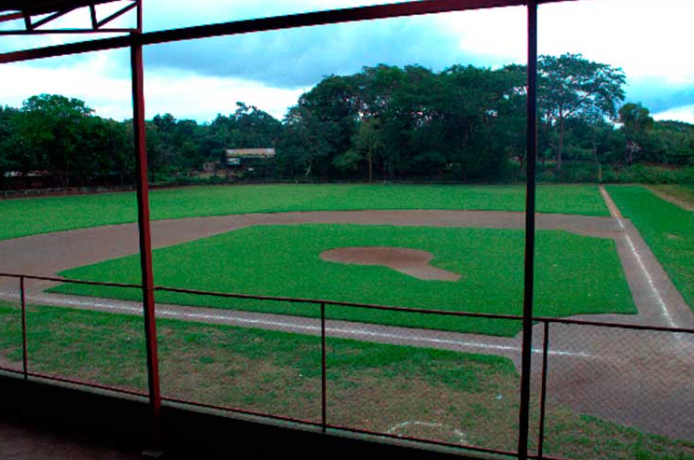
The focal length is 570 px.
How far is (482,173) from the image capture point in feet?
221

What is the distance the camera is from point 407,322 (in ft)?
38.8

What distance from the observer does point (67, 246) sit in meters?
22.9

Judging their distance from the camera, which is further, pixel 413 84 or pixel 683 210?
pixel 413 84

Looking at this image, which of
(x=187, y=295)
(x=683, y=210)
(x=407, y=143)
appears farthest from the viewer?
(x=407, y=143)

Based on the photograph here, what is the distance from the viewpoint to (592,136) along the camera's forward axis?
7466 centimetres

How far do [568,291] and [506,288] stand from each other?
1513mm

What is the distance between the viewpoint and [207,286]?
613 inches

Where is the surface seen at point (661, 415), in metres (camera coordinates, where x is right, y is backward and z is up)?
(4.14, -7.50, -2.44)

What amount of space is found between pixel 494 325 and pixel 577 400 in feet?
11.9

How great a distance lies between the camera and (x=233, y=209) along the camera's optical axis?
125 feet

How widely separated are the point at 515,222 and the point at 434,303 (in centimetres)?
1821

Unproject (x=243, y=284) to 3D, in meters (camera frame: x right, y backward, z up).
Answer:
(-2.85, -15.78, -1.50)

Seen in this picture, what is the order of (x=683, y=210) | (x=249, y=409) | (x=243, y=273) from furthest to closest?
(x=683, y=210) → (x=243, y=273) → (x=249, y=409)

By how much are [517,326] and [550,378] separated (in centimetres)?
285

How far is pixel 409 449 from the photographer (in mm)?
5386

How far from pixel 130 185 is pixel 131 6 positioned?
60.0 meters

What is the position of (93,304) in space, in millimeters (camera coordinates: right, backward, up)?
(-5986, -13507, -1764)

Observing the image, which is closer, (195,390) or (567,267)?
(195,390)

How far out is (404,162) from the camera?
70.7 m

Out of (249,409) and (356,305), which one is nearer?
(356,305)

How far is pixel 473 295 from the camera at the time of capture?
14.2m

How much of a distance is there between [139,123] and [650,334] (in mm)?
10115
